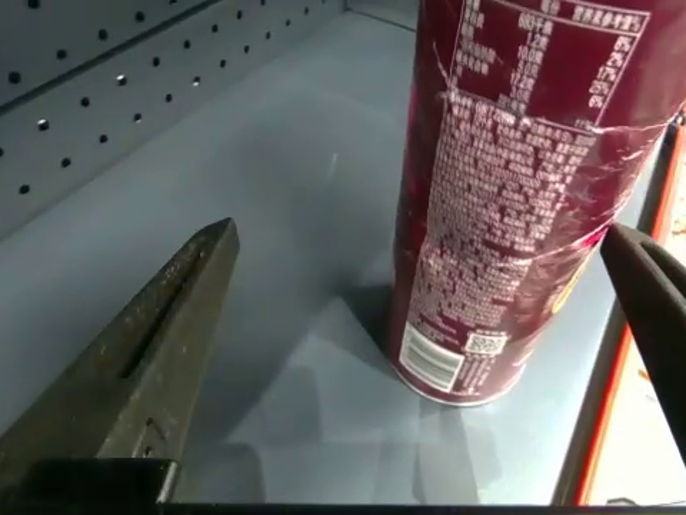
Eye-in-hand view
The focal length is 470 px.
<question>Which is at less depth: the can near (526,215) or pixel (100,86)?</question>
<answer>The can near (526,215).</answer>
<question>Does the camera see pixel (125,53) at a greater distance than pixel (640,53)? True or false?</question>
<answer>True.</answer>
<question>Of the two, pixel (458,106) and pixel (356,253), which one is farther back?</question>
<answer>Pixel (356,253).</answer>
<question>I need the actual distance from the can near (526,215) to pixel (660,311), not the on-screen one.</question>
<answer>Approx. 35 mm.</answer>
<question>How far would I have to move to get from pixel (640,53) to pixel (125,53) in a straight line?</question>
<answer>Approx. 262 mm.</answer>
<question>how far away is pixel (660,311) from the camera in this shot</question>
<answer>Approx. 92 mm.</answer>
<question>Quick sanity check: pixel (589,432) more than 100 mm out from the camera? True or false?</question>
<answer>True.</answer>
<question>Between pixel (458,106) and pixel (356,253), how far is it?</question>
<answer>Approx. 137 mm.</answer>
